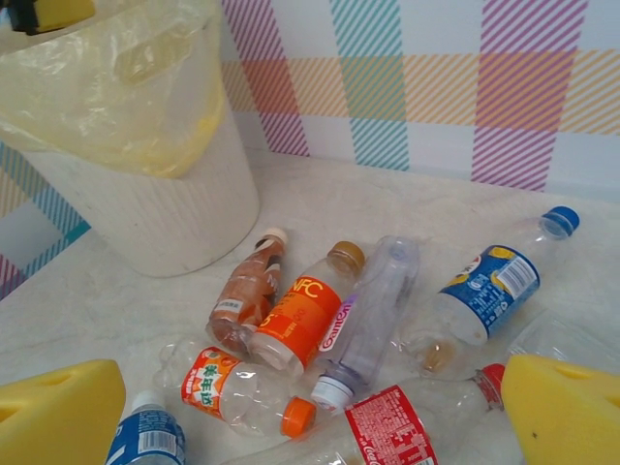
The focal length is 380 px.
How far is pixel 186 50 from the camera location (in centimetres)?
36.0

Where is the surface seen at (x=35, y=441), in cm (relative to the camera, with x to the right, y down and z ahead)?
(-4.7, 3.6, 6.5)

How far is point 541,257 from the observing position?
365mm

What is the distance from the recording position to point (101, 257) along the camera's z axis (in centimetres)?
58.4

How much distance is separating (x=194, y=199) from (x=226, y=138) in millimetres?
82

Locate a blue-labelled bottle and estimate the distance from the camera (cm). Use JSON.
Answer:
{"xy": [489, 285], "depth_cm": 32.4}

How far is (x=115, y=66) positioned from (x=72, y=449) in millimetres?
326

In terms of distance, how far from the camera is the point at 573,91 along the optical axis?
0.387 meters

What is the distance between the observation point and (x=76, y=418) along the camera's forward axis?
7.6 cm

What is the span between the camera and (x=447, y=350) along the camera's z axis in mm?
310

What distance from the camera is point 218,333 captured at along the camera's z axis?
0.380m

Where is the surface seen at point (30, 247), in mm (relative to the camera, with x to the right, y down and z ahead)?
(-466, 23, 639)

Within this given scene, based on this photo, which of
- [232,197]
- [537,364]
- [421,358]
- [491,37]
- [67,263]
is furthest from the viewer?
[67,263]

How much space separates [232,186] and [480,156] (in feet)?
1.052

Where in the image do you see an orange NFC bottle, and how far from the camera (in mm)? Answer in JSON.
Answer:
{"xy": [302, 310], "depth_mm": 350}

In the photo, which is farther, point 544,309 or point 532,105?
point 532,105

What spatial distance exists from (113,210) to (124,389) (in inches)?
14.41

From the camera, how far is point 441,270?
1.371ft

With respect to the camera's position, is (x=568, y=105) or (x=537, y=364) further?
(x=568, y=105)

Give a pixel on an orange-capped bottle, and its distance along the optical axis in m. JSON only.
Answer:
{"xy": [233, 388], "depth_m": 0.314}
